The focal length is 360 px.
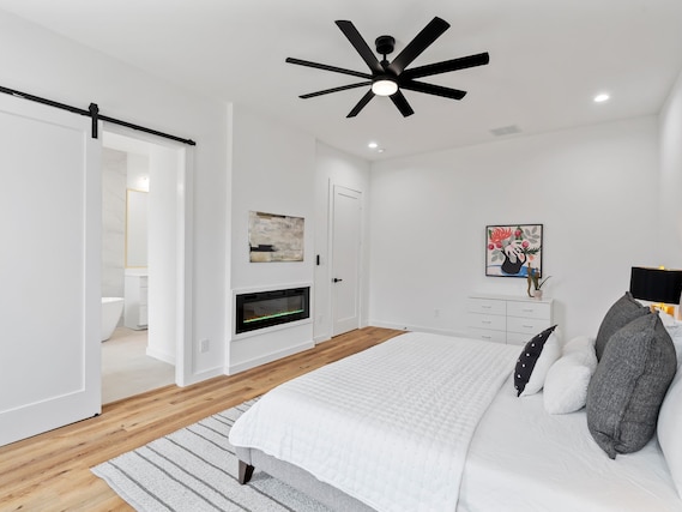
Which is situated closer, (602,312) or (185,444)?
(185,444)

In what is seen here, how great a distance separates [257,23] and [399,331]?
15.0ft

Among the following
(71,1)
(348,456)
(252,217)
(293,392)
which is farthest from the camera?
(252,217)

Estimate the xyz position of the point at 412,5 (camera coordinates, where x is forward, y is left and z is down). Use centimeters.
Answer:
(223, -45, -155)

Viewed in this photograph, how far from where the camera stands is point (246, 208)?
4034mm

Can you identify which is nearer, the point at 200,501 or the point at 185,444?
the point at 200,501

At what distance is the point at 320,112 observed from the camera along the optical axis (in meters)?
4.01

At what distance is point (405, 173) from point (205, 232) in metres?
3.38

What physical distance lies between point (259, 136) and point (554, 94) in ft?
10.1

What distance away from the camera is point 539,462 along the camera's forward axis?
4.12 ft

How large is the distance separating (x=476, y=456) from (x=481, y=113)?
365 centimetres

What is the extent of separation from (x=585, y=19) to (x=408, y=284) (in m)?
4.06

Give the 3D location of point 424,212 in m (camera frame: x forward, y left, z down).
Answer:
(5.63, -1.32, -0.68)

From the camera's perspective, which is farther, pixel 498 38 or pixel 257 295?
pixel 257 295

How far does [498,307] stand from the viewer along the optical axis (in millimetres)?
4606

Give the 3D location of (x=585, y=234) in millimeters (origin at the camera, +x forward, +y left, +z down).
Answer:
(4364, -3036, -268)

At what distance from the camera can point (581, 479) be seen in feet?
3.80

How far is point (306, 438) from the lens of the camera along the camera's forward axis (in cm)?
167

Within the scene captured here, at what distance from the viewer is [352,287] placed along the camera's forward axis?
586 cm

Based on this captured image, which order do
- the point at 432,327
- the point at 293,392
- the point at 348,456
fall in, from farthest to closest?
the point at 432,327 → the point at 293,392 → the point at 348,456

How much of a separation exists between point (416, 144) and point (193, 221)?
3211 mm

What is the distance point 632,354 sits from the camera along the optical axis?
4.19 feet

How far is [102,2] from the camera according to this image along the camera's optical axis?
2.36 meters
